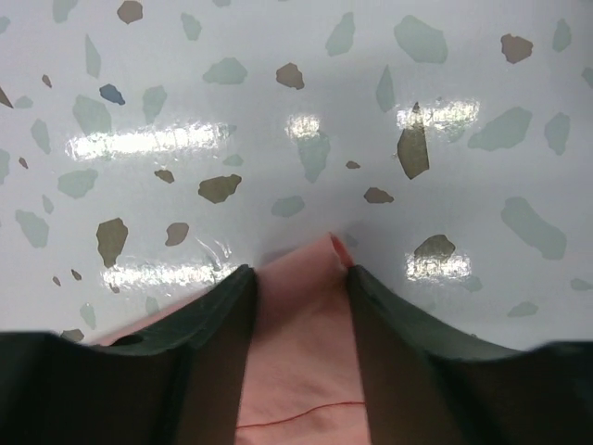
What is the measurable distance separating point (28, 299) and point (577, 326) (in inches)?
9.88

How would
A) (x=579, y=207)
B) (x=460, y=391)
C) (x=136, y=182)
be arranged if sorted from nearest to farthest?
(x=460, y=391) < (x=579, y=207) < (x=136, y=182)

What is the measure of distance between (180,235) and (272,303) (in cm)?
5.0

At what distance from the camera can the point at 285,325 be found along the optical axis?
159 millimetres

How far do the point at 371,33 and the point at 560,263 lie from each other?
0.372 ft

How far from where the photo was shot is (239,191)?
0.491 ft

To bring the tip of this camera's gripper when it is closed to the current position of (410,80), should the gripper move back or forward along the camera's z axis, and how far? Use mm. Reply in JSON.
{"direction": "back", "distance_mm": 19}

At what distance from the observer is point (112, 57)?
142 mm

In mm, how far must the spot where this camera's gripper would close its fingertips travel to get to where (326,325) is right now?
28

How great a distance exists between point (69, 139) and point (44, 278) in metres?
0.070

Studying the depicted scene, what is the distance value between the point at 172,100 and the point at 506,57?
12.3cm

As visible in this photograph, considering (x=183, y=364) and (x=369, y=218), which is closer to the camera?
(x=183, y=364)

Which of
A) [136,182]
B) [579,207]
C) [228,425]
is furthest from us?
[136,182]

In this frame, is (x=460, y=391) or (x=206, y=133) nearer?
(x=460, y=391)

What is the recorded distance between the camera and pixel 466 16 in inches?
4.82

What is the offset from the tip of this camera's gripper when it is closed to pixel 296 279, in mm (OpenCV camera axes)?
(-2, 4, 4)

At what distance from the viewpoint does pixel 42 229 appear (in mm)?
167

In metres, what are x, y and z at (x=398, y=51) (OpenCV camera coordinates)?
(0.034, -0.063, 0.128)

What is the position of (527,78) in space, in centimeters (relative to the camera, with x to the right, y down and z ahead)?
(7.8, -5.2, 12.5)

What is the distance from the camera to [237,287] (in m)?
0.115

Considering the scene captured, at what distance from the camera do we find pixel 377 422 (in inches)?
3.82

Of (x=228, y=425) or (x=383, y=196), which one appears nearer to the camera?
(x=228, y=425)

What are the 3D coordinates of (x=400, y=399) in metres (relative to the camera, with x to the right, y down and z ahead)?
(0.020, 0.035, 0.074)

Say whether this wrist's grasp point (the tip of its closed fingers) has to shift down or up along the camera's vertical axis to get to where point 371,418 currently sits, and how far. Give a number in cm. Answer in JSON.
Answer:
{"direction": "down", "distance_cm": 3.8}

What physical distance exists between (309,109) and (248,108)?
2.3 cm

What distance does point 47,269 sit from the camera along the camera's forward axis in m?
0.172

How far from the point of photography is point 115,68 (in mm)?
142
